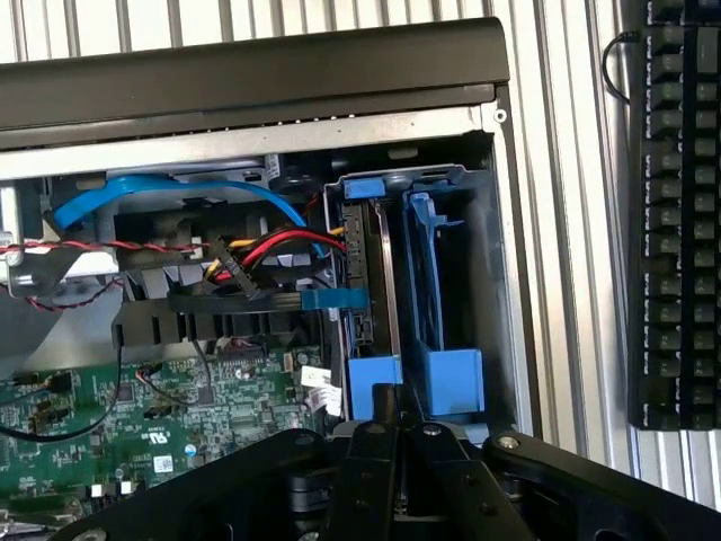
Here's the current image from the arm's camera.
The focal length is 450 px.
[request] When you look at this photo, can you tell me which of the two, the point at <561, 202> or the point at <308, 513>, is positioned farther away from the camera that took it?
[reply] the point at <561, 202>
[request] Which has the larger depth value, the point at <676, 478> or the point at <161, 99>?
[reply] the point at <676, 478>
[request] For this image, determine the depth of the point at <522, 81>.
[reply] approx. 0.346 m
